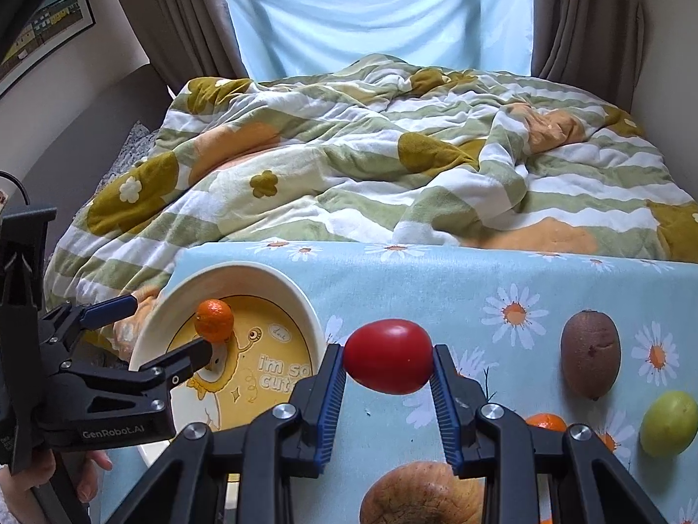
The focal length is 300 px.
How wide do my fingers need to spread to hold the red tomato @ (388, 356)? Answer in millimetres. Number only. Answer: 35
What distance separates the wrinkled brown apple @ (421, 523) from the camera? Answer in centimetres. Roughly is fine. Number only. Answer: 11
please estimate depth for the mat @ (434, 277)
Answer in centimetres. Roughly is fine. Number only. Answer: 25
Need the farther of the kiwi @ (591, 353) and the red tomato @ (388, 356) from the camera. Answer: kiwi
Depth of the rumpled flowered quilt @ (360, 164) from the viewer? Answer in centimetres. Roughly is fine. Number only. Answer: 60
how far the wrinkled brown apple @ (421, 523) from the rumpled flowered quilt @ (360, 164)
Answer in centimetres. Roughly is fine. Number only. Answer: 61
